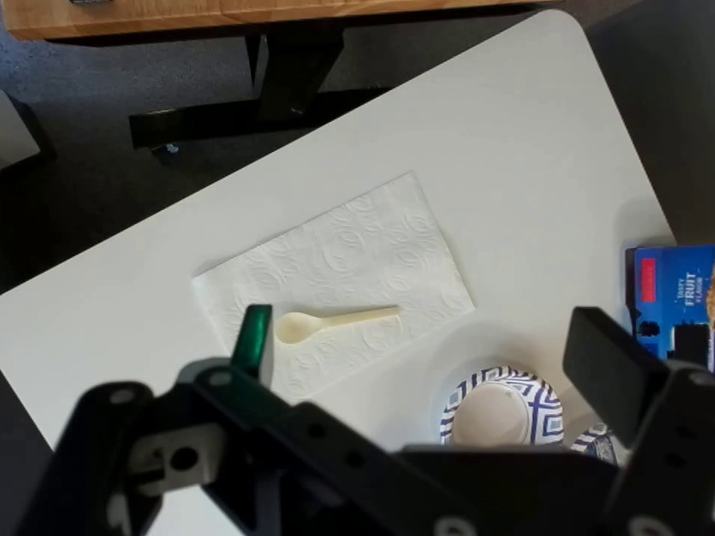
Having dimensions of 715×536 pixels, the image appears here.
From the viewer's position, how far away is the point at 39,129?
1.19m

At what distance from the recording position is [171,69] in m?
1.25

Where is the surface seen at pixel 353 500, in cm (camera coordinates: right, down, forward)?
(-0.1, 3.2, 7.5)

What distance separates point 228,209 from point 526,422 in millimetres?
438

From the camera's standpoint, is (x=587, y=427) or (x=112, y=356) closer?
(x=112, y=356)

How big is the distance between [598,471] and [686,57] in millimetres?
943

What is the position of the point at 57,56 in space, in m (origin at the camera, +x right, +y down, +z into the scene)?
(-0.679, -0.479, 1.191)

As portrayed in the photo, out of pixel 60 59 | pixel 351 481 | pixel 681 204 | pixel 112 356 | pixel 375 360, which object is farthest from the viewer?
pixel 60 59

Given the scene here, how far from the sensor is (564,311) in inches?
27.26

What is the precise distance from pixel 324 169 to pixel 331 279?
0.412ft

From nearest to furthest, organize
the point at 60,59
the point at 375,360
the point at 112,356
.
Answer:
the point at 112,356, the point at 375,360, the point at 60,59

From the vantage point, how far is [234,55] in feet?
4.19

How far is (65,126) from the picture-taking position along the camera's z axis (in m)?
1.20

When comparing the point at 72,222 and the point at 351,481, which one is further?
the point at 72,222

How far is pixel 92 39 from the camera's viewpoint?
0.55 m

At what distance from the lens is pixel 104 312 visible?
0.57 m

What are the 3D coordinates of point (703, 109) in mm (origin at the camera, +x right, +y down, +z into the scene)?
(498, -230, 834)

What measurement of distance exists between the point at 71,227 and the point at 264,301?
839 mm

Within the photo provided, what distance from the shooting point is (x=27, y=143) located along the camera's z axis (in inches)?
42.36

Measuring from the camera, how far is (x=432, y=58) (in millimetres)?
1375

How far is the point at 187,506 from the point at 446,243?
422 millimetres

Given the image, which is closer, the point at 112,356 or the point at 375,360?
the point at 112,356

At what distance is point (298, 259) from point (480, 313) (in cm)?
22.8
